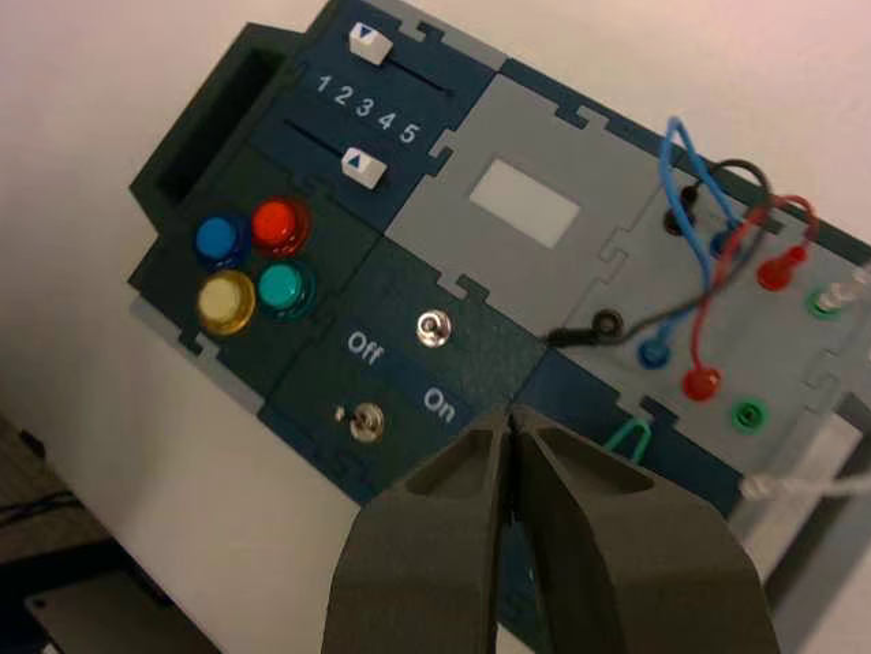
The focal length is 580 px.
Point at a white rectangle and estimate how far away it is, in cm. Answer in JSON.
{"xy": [523, 204], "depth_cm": 27.3}
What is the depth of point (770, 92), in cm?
34.1
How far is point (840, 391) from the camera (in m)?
0.230
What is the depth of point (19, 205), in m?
0.450
